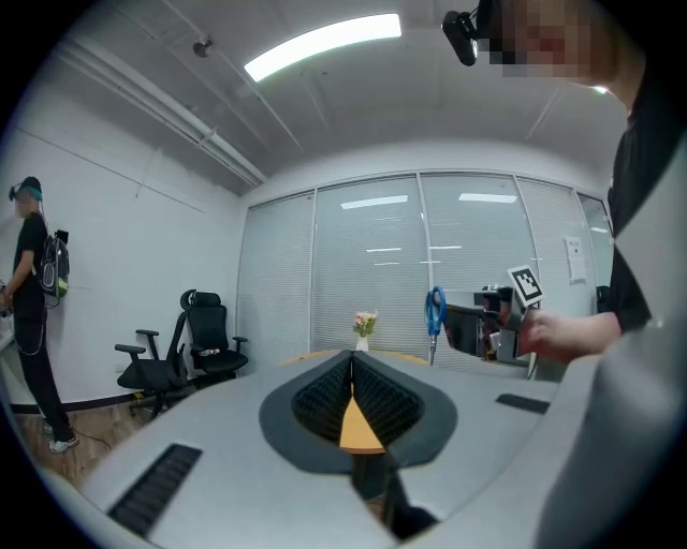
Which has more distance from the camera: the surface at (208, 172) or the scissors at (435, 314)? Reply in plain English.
Looking at the scissors at (435, 314) and the surface at (208, 172), the one further back is the surface at (208, 172).
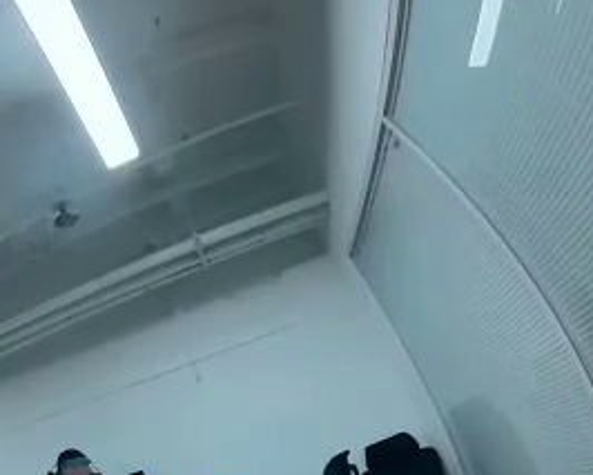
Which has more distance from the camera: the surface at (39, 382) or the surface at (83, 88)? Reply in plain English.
Looking at the surface at (83, 88) and the surface at (39, 382), the one further back is the surface at (39, 382).
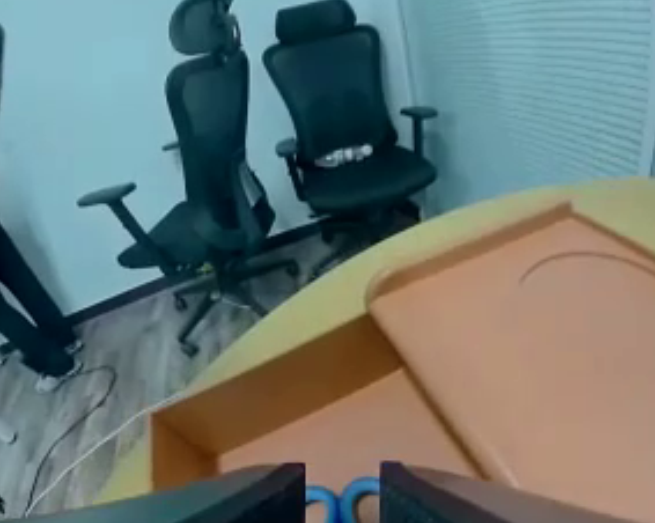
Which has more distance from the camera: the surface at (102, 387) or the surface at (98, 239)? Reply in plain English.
Looking at the surface at (98, 239) and the surface at (102, 387), the one further back is the surface at (98, 239).
